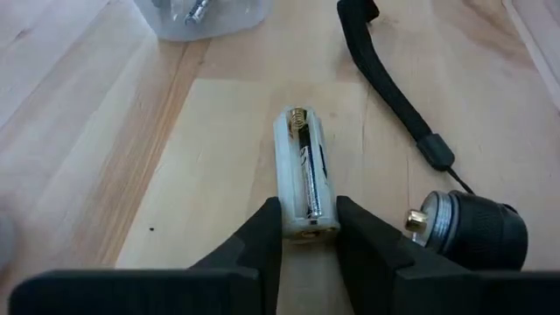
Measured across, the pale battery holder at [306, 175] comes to 19 millimetres.
